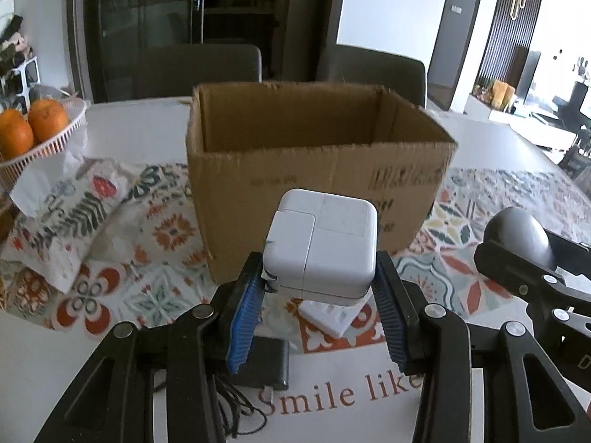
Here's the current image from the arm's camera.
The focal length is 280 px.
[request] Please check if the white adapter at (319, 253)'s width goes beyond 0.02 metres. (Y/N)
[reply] Y
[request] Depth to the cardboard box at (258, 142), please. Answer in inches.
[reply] 12.9
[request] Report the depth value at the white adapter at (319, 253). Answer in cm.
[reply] 10.1
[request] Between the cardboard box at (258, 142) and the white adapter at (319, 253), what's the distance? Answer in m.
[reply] 0.251
